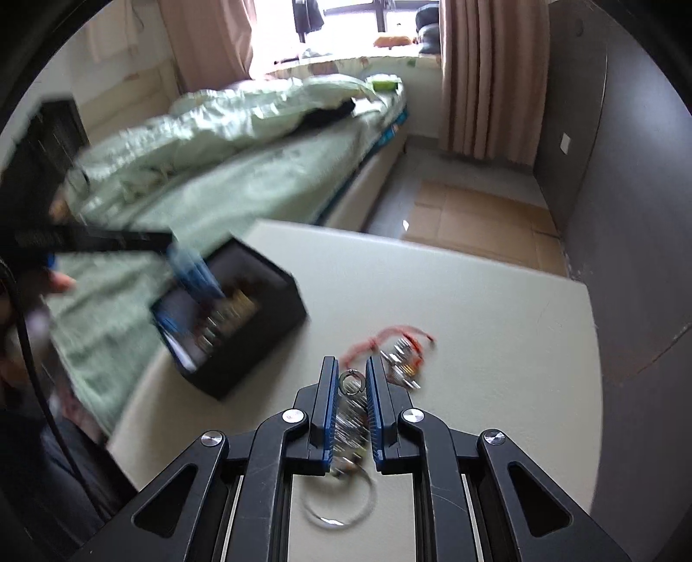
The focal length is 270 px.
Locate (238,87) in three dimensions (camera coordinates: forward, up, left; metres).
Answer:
(1.149, 1.299, 0.676)

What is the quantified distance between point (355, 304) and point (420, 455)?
0.657 ft

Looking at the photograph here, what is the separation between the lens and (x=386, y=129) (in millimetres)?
920

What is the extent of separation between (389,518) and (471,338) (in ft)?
0.538

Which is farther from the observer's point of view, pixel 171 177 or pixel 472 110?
pixel 472 110

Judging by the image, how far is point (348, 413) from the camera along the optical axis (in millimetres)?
187

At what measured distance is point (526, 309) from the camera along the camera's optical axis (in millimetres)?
224

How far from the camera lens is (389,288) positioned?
263 mm

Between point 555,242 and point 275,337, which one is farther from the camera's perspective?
point 555,242

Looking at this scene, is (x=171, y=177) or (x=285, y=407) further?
(x=171, y=177)

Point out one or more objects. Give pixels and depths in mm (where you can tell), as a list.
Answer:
- small silver ring (353,382)
- red cord bracelet (387,333)
- table (475,302): 239 mm
- thin wire hoop (337,506)
- metal charm (404,368): 208 mm

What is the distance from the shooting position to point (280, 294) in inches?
8.18

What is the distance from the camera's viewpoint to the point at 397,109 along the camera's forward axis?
3.260 ft

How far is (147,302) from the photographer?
11.53 inches

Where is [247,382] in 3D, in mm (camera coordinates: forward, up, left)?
(217, -75, 90)

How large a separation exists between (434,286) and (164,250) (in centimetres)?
23.7

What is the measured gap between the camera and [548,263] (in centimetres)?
81.0

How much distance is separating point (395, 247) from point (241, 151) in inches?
21.80
